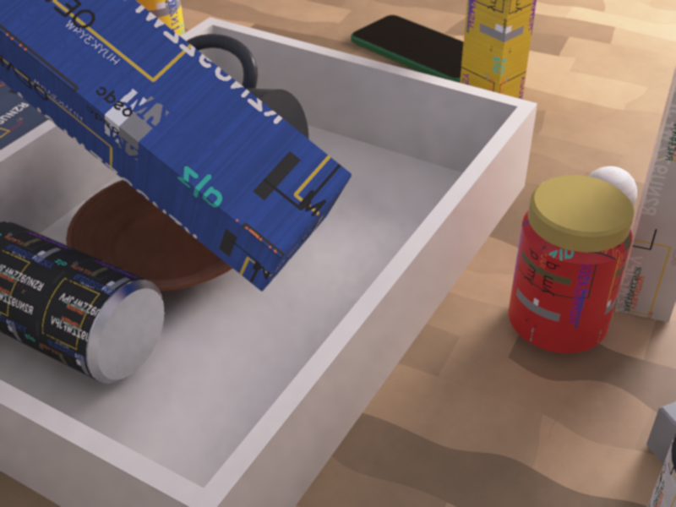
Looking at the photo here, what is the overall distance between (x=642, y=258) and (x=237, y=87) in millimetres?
272

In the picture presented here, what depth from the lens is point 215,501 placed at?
381 mm

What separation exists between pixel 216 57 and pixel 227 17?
182 millimetres

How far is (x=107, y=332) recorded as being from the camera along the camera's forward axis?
493 millimetres

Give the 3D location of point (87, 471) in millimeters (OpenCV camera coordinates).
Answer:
(-121, 105, 417)

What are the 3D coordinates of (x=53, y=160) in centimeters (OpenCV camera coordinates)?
(-20.7, -6.7, 63.1)

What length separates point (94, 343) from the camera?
0.488 meters

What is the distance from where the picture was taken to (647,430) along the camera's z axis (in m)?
0.501

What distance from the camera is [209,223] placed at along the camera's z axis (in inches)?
19.35

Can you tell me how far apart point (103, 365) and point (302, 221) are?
0.475ft

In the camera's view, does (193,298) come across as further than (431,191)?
No

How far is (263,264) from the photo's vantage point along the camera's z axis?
488 mm

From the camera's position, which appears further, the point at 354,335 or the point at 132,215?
the point at 132,215

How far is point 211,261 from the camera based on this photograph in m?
0.609

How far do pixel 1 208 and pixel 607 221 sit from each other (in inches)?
15.87

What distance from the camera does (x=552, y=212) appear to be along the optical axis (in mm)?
497

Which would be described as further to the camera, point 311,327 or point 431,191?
point 431,191

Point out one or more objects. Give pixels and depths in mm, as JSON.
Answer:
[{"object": "can", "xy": [76, 306], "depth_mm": 493}]
